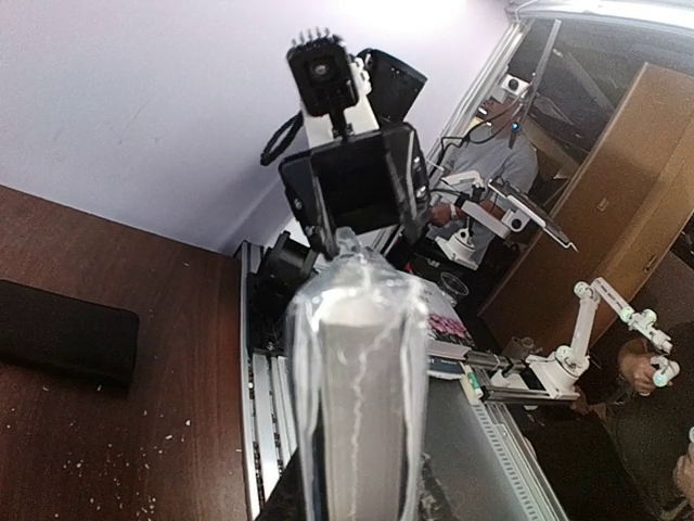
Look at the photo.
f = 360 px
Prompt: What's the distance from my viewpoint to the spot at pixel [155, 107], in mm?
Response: 564 mm

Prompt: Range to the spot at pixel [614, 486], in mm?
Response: 653 mm

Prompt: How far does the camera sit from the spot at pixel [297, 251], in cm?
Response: 53.8 cm

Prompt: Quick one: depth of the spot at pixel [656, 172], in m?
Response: 1.956 m

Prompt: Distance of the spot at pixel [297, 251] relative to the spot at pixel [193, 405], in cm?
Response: 26.4 cm

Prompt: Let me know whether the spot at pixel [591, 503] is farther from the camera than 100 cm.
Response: no

